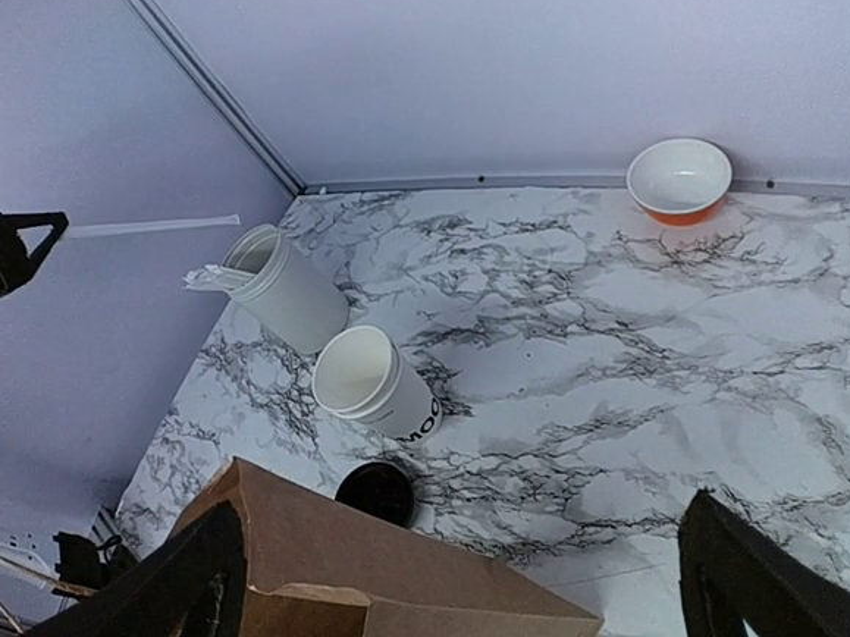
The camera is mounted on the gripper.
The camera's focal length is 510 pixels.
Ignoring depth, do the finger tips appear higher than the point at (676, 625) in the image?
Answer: Yep.
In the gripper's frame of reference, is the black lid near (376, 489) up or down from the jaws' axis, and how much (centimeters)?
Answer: 31.9 centimeters down.
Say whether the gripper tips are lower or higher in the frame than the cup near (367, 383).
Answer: Lower.
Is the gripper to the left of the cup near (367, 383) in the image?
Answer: Nope.
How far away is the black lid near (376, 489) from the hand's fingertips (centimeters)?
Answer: 43.5 centimeters.
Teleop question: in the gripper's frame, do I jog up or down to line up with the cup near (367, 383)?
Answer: Down.
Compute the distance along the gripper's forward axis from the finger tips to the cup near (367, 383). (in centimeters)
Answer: 30.6 centimeters.
